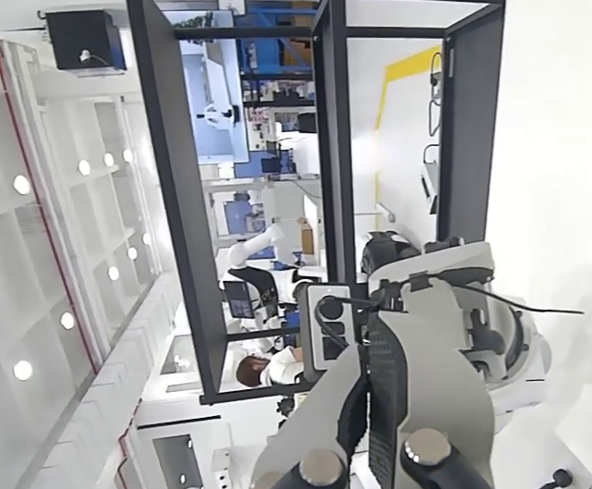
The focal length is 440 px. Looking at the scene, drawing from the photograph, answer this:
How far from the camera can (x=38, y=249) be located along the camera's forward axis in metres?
4.768

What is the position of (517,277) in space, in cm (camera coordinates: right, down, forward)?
(26.1, 4.2, 50.2)

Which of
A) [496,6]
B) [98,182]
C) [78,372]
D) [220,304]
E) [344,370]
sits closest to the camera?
[344,370]

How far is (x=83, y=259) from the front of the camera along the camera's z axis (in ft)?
16.878

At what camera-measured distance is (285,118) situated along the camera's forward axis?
475.9 cm

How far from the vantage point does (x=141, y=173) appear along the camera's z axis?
19.447 ft

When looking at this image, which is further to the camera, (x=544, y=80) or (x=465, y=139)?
(x=465, y=139)

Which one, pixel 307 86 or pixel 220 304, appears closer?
pixel 220 304

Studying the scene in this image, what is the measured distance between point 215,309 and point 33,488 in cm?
376.6

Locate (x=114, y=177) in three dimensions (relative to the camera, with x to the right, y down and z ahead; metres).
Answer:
(-2.134, -0.710, 5.901)

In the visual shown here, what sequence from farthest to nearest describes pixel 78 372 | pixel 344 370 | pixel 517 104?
pixel 78 372, pixel 517 104, pixel 344 370

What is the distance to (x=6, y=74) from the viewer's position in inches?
176.97

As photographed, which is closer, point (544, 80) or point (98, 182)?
point (544, 80)

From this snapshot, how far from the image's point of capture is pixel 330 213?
3.916 feet

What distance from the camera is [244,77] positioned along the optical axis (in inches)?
180.66

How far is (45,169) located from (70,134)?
0.920m

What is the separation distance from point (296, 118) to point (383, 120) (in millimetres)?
1537

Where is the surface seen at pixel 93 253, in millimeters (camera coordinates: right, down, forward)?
(-2263, 173, 5504)

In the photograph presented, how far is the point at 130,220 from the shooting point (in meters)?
6.024

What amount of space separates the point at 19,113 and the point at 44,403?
262.8 centimetres

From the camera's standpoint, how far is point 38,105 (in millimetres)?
4873

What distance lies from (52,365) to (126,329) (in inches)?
41.54
